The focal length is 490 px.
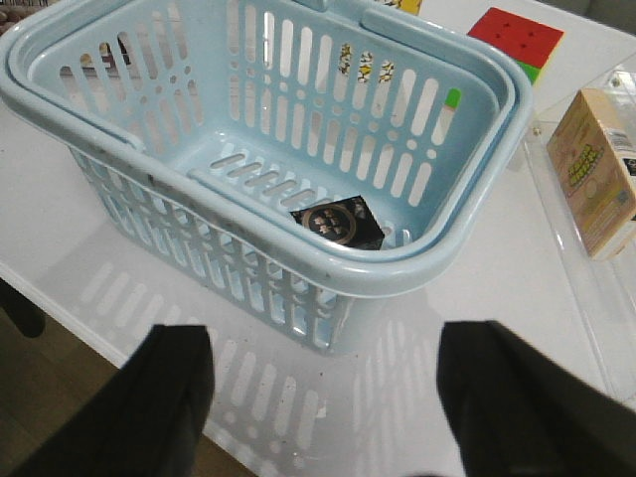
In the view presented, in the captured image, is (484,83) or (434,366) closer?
(484,83)

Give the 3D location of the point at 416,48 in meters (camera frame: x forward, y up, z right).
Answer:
(0.365, 0.133, 0.076)

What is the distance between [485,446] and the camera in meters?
0.083

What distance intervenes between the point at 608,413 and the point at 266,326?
0.350 m

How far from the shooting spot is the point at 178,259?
409 millimetres

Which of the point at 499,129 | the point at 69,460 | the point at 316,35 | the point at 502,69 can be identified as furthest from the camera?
the point at 316,35

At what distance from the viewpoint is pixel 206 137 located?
52.0 cm

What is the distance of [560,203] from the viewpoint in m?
0.518

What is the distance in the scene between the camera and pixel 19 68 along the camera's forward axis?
1.002 ft

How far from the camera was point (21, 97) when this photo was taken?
289 mm

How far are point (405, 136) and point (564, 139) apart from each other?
0.213m

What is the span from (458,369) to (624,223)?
1.335 feet

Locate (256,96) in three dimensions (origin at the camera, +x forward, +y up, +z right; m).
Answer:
(0.480, 0.127, -0.057)

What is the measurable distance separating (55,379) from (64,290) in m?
0.894

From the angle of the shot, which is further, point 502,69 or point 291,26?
point 291,26

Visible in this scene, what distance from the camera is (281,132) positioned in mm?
500

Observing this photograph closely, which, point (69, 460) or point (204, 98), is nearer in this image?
point (69, 460)

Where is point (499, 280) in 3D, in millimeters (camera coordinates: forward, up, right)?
(456, -50, 171)

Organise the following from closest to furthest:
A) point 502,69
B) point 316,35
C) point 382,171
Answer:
point 502,69, point 316,35, point 382,171

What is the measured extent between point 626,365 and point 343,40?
35.8 cm

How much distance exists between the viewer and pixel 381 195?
0.476m

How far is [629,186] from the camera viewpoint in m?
0.420

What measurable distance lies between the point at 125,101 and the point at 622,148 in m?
0.438
